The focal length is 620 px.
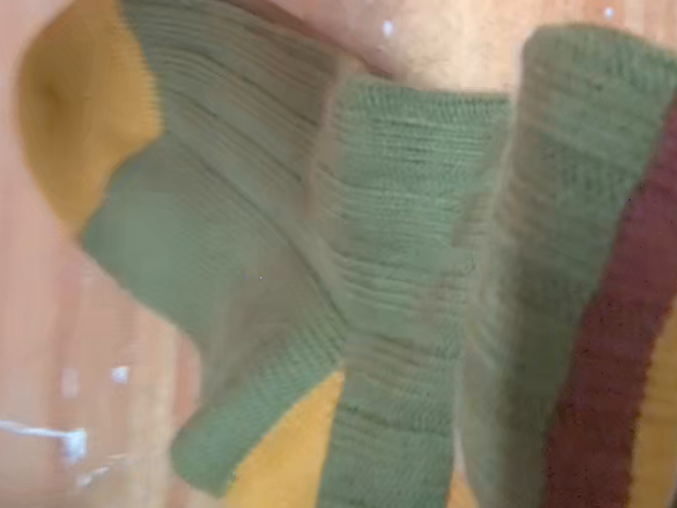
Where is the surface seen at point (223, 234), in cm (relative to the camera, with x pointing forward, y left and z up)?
(18.6, 2.7, 0.6)

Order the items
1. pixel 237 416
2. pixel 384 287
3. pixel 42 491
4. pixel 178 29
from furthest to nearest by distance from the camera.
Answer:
pixel 42 491 → pixel 178 29 → pixel 237 416 → pixel 384 287

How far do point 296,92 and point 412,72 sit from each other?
0.107 feet

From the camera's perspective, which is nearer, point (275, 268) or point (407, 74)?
point (407, 74)

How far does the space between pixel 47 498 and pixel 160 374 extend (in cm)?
10.3

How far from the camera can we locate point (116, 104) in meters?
0.21

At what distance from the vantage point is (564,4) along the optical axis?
106 mm

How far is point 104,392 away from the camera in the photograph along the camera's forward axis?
0.27 meters

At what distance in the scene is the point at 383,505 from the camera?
0.13m

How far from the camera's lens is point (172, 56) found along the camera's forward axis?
19.5cm

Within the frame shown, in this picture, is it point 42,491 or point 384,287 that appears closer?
point 384,287

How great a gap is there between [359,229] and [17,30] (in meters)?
0.28

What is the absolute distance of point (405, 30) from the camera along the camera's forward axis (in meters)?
0.14

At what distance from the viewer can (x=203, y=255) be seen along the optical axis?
7.61 inches

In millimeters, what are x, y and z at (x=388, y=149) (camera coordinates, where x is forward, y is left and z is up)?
(128, -10, 20)

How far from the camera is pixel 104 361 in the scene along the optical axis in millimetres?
269

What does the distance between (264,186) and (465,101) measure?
0.07 meters

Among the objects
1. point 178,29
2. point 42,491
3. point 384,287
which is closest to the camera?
point 384,287

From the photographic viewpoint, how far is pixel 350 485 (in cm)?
13.5

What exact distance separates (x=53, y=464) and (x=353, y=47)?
0.22 m

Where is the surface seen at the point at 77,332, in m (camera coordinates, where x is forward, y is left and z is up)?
(0.289, 0.090, -0.026)

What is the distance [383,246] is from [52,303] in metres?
0.21

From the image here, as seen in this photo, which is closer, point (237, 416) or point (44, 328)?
point (237, 416)
